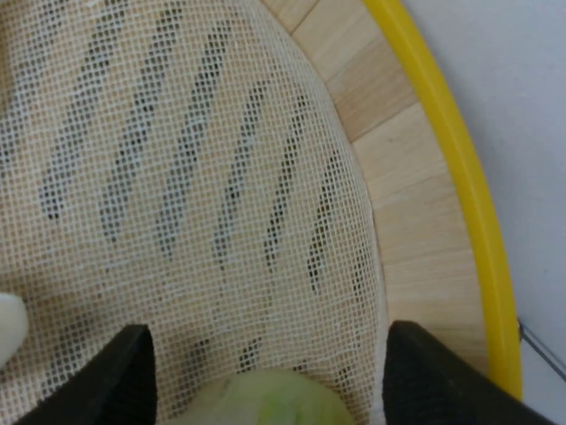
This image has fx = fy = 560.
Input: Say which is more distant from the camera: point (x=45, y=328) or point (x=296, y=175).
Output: point (x=296, y=175)
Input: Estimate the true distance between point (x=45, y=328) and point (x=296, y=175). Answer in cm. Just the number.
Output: 7.2
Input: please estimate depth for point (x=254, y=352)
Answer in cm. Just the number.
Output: 14.1
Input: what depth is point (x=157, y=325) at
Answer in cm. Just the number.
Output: 13.2
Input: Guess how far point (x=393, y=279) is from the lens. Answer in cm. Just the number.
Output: 15.1
